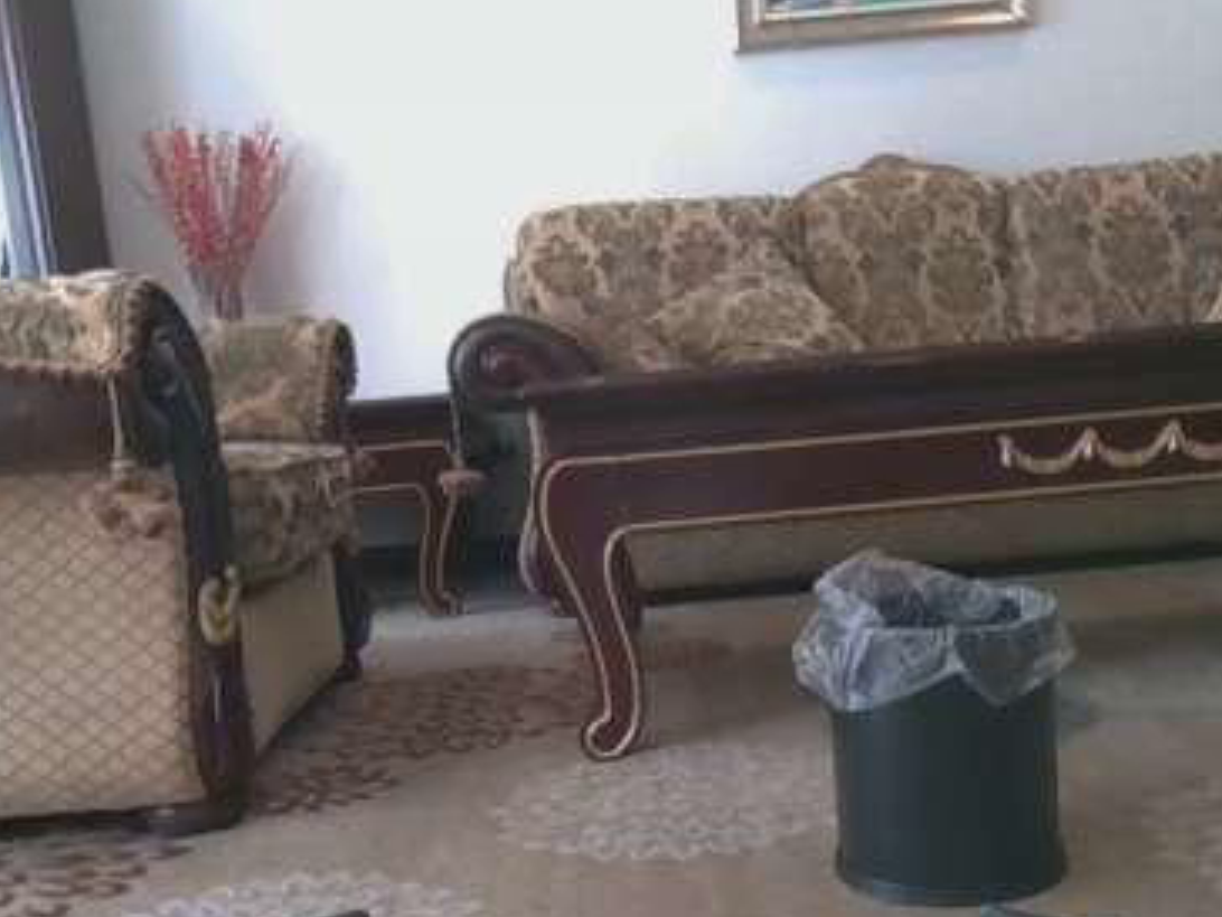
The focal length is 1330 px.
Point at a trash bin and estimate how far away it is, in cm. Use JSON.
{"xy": [934, 666], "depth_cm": 117.6}
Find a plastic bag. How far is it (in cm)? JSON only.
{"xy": [867, 629], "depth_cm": 122.2}
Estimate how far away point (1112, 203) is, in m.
3.395
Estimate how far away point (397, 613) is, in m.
3.131
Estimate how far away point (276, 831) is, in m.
1.630
